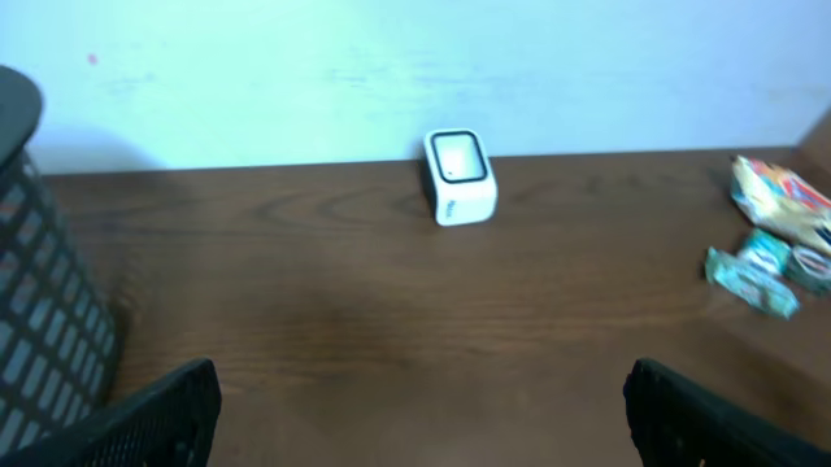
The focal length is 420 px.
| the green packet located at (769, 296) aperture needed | 4.4 cm |
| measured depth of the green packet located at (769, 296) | 55.4 cm |
